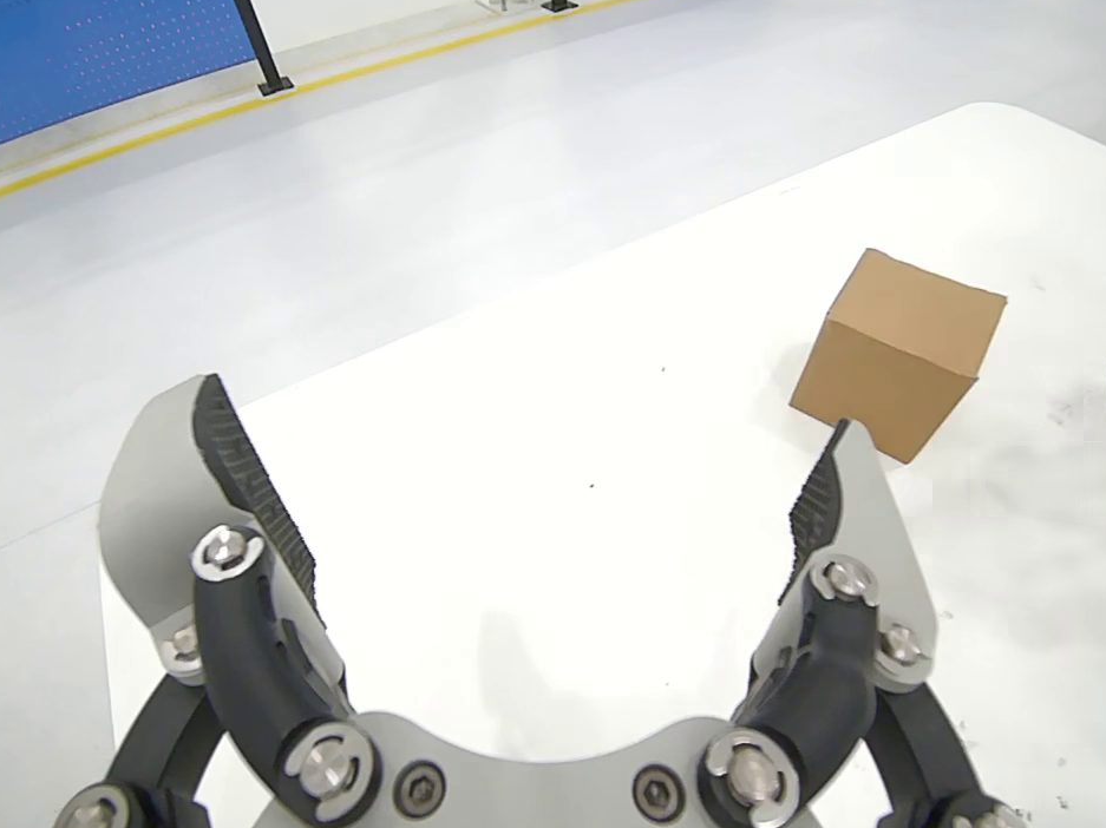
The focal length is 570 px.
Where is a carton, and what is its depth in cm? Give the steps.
Pixel: (897, 369)
Opposite edges: (821, 324), (971, 387)
Size in the image = √((971 − 821)² + (387 − 324)²) = 163 px
Real size ≈ 8.3 cm
Distance from the camera = focal length × real size / size in the image = 570 × 8.3 / 163 = 29.0 cm
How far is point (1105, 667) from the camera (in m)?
0.26
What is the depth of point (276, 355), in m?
1.35
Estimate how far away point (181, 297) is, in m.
1.51
